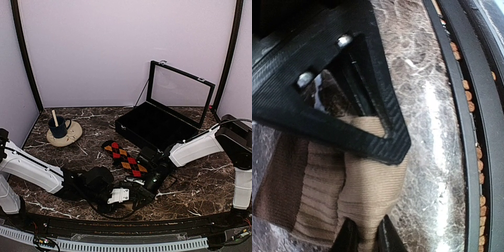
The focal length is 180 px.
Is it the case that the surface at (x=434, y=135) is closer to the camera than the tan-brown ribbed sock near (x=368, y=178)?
no

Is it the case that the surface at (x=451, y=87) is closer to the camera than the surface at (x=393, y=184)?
no

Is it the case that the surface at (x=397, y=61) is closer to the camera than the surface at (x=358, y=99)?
no

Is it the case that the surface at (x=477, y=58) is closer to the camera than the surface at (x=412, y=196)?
no

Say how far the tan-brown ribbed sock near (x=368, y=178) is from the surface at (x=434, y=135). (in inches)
2.1 in

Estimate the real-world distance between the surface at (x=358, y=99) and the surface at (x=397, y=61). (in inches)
2.2 in

